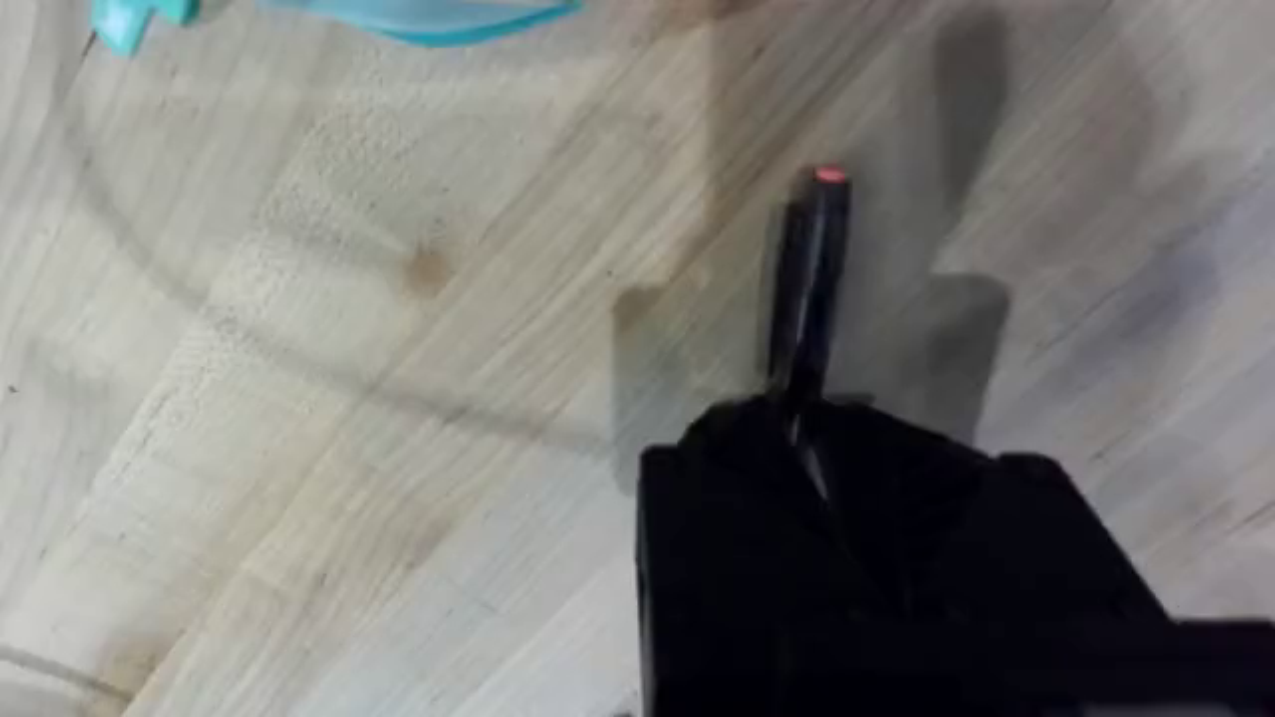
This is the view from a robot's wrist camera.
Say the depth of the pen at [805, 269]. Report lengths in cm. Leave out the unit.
19.0
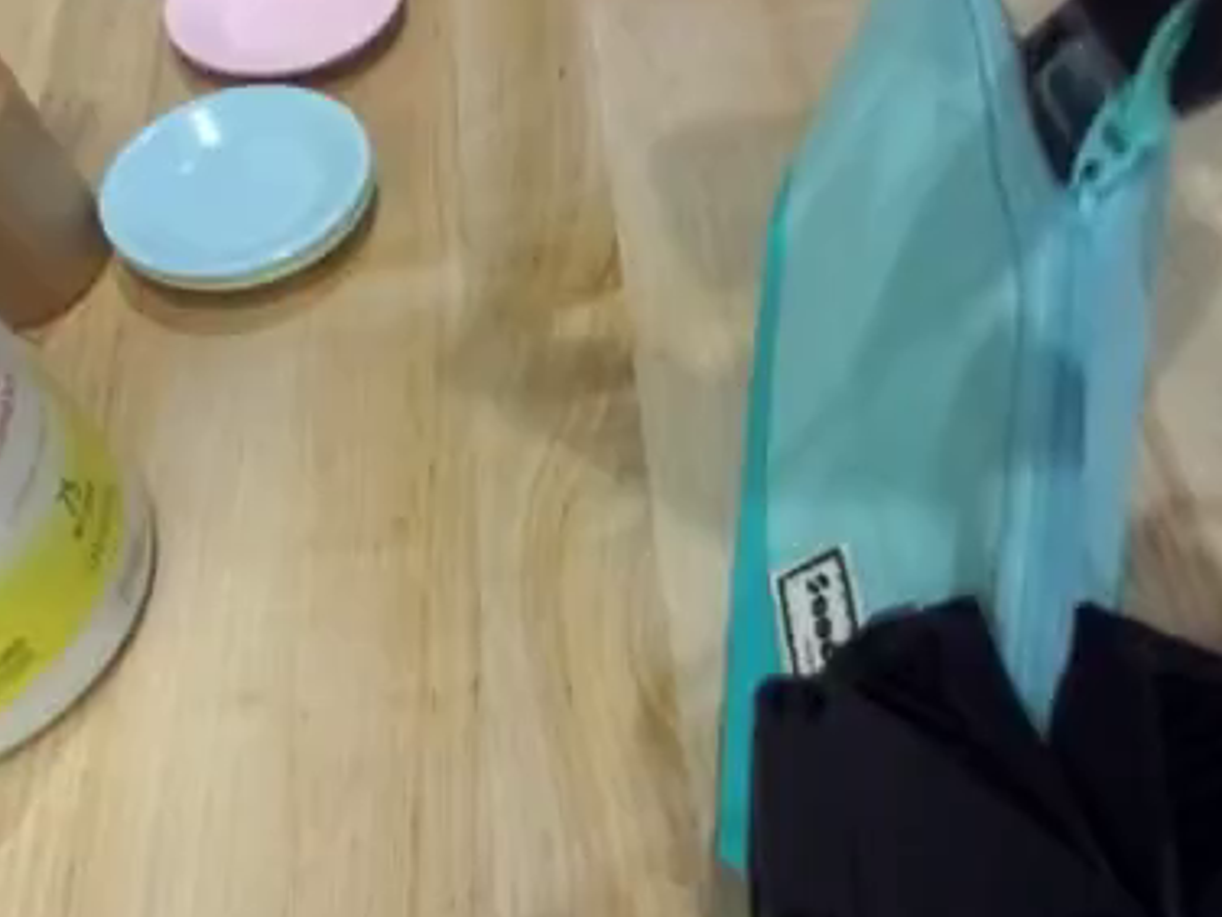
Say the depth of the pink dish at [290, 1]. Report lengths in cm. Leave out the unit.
40.1
